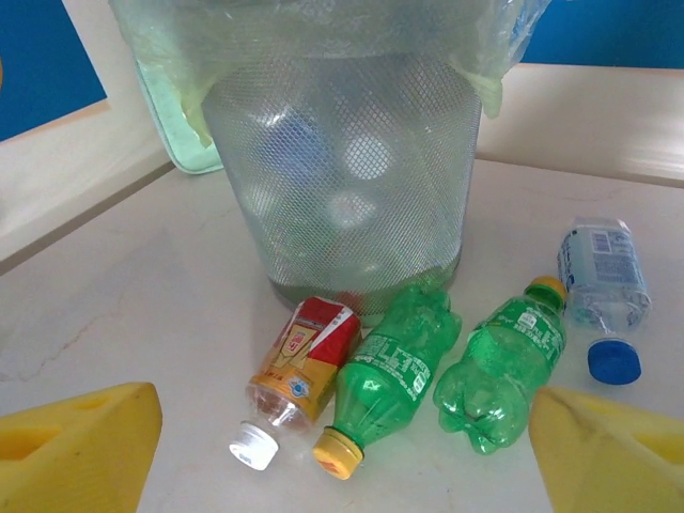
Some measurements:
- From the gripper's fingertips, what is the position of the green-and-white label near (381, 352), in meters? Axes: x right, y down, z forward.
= (0.028, 0.035, 0.206)
